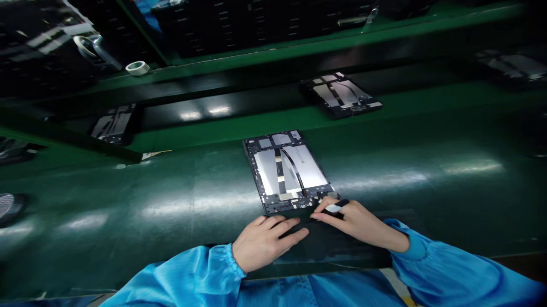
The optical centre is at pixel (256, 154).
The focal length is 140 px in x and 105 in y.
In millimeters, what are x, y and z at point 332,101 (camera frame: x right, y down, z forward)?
(233, -214, 415)

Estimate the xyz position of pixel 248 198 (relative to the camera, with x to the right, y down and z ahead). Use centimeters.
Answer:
(-1.7, 13.7, 31.9)

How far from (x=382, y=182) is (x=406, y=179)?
2.09 inches

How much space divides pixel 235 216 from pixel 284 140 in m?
0.267

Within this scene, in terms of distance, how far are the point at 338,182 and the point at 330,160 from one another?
7.2 cm

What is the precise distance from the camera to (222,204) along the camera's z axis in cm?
31.7

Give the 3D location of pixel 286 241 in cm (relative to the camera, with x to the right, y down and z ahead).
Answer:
(5.4, 20.2, 23.8)

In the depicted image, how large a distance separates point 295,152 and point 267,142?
80 mm

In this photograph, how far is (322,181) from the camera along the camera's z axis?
290mm

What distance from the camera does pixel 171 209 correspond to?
12.85 inches

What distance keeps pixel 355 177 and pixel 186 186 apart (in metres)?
0.412

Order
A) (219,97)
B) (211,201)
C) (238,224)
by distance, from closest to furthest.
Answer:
1. (238,224)
2. (211,201)
3. (219,97)

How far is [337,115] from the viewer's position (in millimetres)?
396

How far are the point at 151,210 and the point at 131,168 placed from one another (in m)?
0.181

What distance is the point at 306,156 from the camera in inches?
12.95

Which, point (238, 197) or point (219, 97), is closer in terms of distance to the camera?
point (238, 197)

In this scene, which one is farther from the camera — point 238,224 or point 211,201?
point 211,201

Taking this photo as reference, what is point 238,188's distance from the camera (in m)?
0.335

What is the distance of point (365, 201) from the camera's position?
28.7 centimetres

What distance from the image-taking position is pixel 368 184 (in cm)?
30.5

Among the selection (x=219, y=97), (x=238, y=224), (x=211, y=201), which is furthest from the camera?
(x=219, y=97)

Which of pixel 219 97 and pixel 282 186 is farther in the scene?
pixel 219 97

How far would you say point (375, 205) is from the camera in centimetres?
28.1
